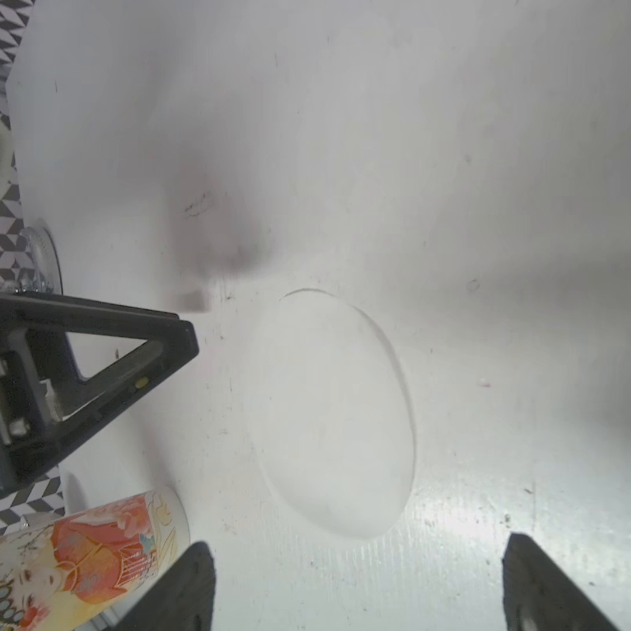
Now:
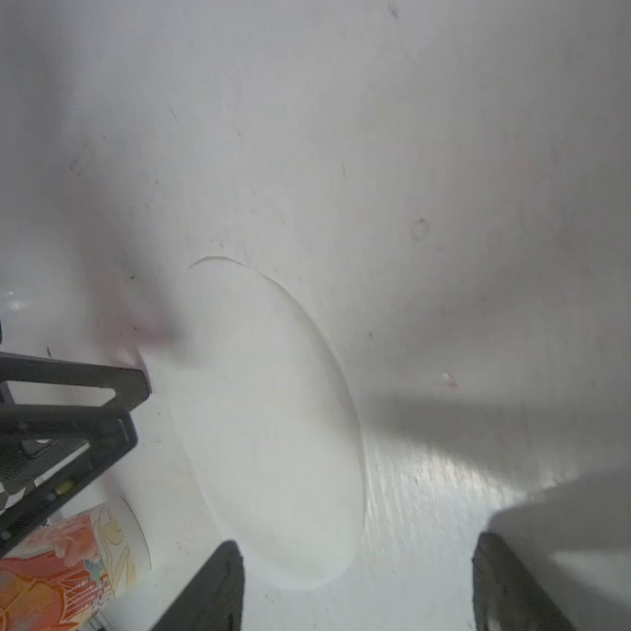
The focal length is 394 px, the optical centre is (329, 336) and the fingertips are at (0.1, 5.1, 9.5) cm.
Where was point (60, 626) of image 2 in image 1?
[114, 589]
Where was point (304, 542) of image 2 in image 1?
[355, 510]
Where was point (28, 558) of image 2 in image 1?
[96, 525]
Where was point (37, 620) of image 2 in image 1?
[99, 579]
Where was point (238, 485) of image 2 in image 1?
[300, 466]
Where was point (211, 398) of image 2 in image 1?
[286, 395]
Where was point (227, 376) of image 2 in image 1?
[304, 376]
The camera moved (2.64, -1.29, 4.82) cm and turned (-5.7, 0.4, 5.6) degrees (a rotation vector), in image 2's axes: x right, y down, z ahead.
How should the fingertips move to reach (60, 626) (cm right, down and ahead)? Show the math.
Same point in image 1: (114, 589)
Lens distortion: small
Corrected for the turn = (114, 589) rotated by (5.7, -0.4, -5.6) degrees = (146, 556)
Shift in x = 146 − 60 = 86 px
Pixels from centre = 146 − 329 = -183 px
Depth = (focal length × move right − pixels from centre × move ahead) ÷ shift = (394 × 2.64 − (-183) × 4.82) ÷ 86 = (1040.16 − (-882.06)) ÷ 86 = 1922.22 ÷ 86 = 22.4 cm
Right of the camera ≈ -15.5 cm
Down from the camera ≈ 15.4 cm
From the fingertips = (right, down, depth) − fingertips = (-15.5, 15.4, 22.4) − (0.1, 5.1, 9.5) = (-15.6, 10.3, 12.9) cm
If I closed now, would that point be between the fingertips? no
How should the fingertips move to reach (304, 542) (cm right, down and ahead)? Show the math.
Same point in image 1: (355, 510)
Lens distortion: small
Corrected for the turn = (355, 510) rotated by (5.7, -0.4, -5.6) degrees = (366, 462)
Shift in y = 462 − 542 = -80 px
Pixels from centre = 462 − 336 = 126 px
Depth = (focal length × move down − pixels from centre × move ahead) ÷ shift = (394 × (-1.29) − 126 × 4.82) ÷ (-80) = (-508.26 − 607.32) ÷ (-80) = -1115.58 ÷ (-80) = 13.9 cm
Right of the camera ≈ -0.9 cm
Down from the camera ≈ 6.9 cm
From the fingertips = (right, down, depth) − fingertips = (-0.9, 6.9, 13.9) − (0.1, 5.1, 9.5) = (-1.0, 1.8, 4.4) cm
If I closed now, would that point be between the fingertips? no
